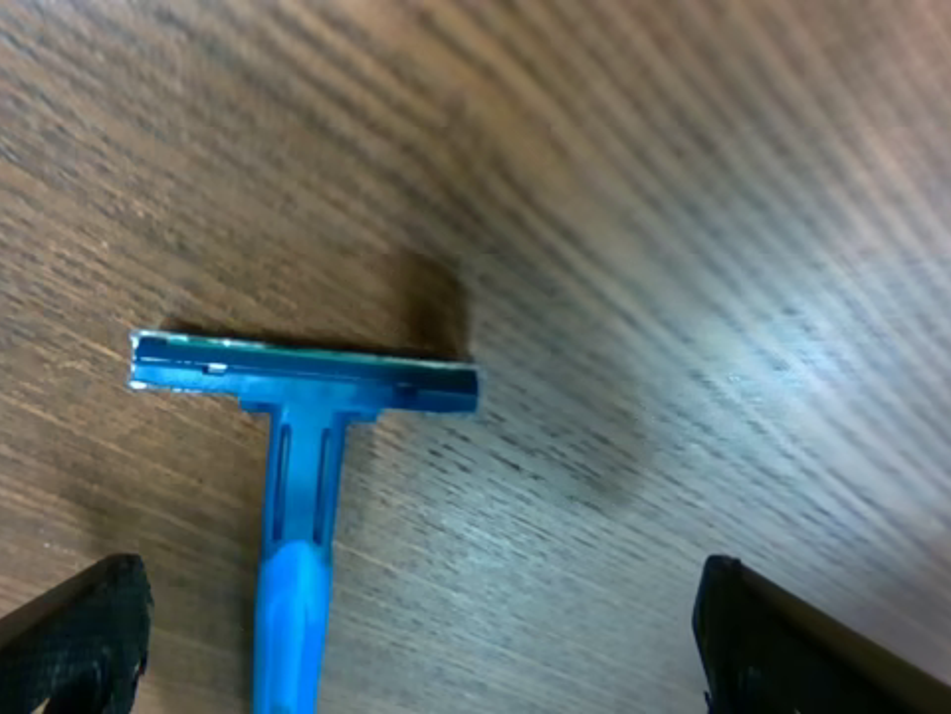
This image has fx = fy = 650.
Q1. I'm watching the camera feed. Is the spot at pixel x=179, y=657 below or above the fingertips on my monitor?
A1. below

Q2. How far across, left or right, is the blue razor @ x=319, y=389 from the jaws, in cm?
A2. left by 1.2

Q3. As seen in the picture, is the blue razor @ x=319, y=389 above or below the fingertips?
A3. above

